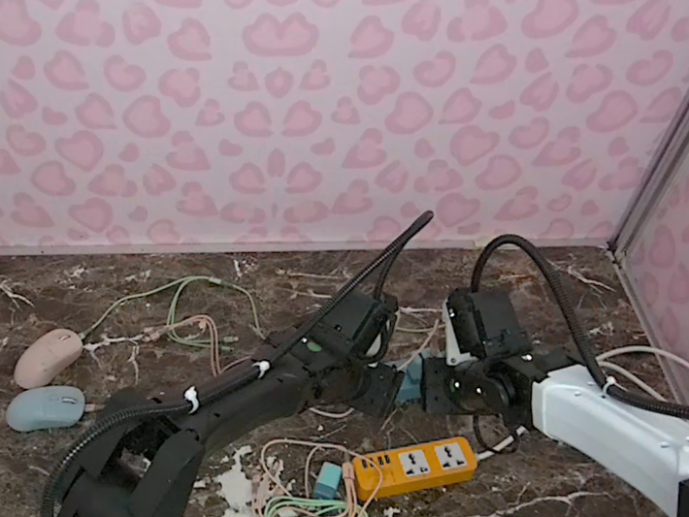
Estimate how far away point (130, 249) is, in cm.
126.2
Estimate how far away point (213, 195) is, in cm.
119.9
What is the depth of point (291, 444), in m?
0.999
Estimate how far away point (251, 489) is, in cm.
95.4
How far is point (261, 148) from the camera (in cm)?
113.2
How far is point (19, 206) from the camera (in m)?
1.217
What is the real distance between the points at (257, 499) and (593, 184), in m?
0.759
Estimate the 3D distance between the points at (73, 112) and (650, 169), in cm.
90.1
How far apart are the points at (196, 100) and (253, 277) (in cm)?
30.2
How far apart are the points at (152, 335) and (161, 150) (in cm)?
28.6
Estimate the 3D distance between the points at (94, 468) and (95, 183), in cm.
68.2
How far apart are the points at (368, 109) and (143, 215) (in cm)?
40.8
